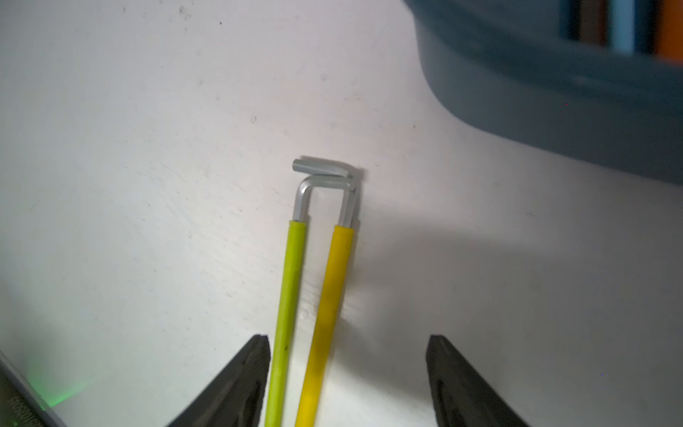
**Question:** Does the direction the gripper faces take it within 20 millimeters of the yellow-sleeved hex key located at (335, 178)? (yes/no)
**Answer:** no

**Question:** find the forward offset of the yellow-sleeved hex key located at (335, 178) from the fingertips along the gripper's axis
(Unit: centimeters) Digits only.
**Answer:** 5.1

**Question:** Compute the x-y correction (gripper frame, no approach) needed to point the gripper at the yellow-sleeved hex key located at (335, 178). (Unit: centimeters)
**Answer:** 0.4 left and 4.9 up

